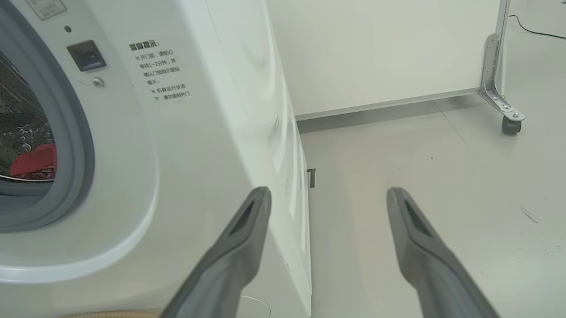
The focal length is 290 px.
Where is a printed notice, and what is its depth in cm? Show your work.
Pixel: (157, 67)
Edge pixels: (152, 39), (164, 102)
Apparent size = √((164 - 152)² + (102 - 39)²) = 64 px
Actual size ≈ 4.4 cm
Distance from the camera = focal length · actual size / apparent size = 290 · 4.4 / 64 = 19.9 cm
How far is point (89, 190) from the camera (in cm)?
29.9
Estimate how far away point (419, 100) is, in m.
0.873
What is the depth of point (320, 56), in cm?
78.1
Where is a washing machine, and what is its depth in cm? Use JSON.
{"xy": [114, 129], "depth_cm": 25.7}
